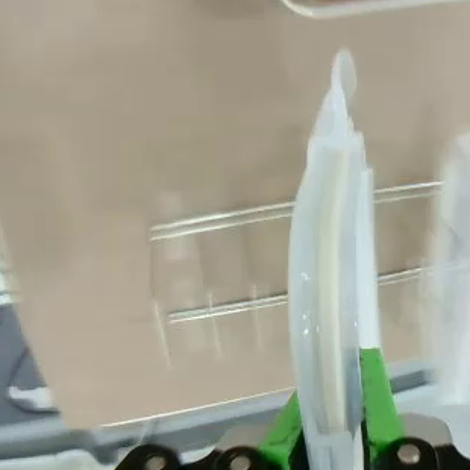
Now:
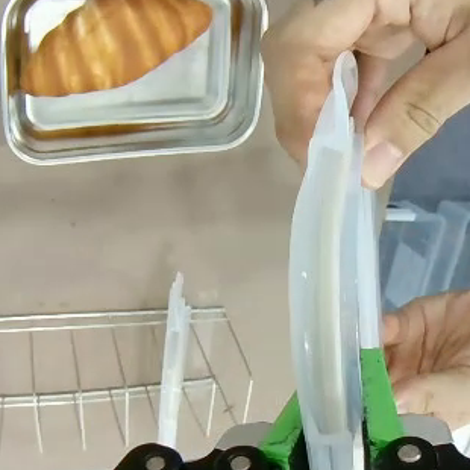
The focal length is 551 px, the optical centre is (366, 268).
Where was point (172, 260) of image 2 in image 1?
[440, 122]
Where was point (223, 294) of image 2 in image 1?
out of view
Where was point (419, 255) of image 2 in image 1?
out of view
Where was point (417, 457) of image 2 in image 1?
on the gripper
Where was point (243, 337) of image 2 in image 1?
out of view
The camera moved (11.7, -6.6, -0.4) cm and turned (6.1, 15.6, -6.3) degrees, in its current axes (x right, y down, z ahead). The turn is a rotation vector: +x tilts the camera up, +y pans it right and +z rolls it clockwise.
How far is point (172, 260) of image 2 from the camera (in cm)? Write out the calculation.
Match in image 1: (440, 122)
Lens distortion: too large to triangulate
Depth by eye: about 46.0 cm
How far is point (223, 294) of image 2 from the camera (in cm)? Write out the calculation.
Match in image 1: out of view, so can't triangulate
Depth by eye: about 49.9 cm
